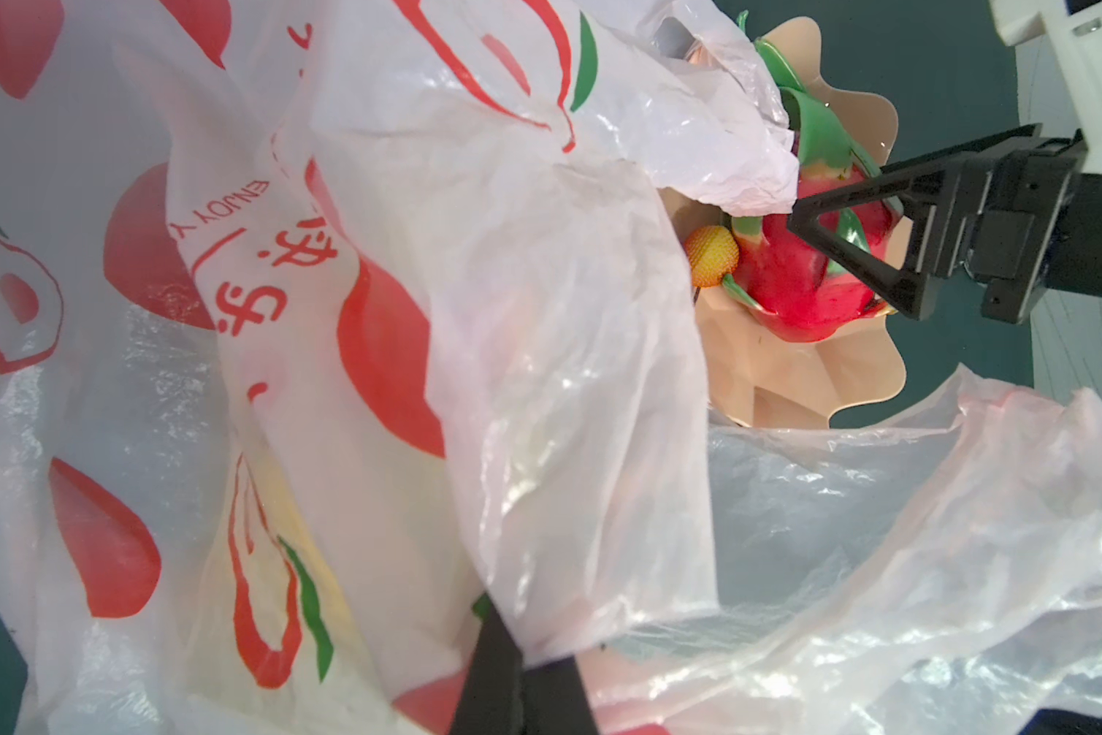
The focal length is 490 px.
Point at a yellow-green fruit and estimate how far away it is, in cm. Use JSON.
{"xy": [713, 254], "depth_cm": 32.2}
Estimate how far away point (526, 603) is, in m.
0.077
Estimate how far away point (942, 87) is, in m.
0.492
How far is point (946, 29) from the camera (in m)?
0.496
